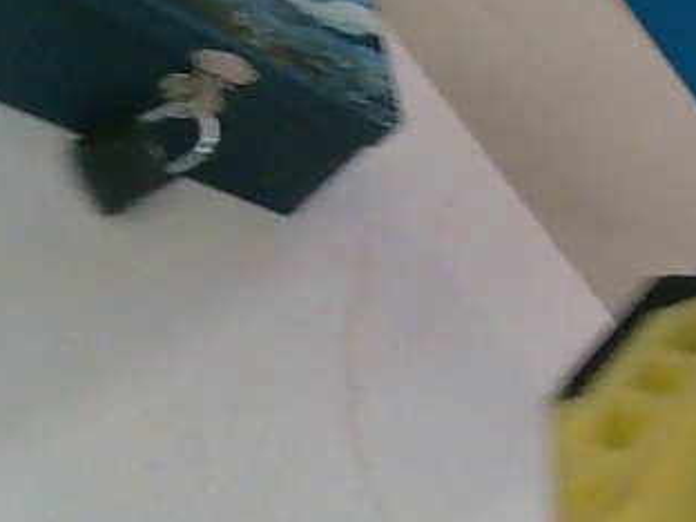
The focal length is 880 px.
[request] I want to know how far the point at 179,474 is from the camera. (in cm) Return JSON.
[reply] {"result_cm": 31.0}
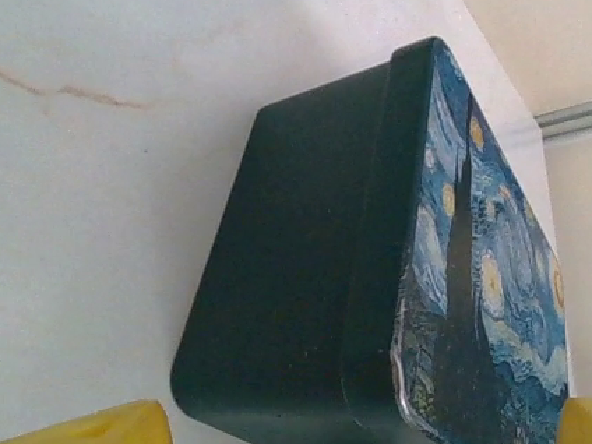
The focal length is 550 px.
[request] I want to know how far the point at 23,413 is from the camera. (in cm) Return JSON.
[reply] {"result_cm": 12.9}
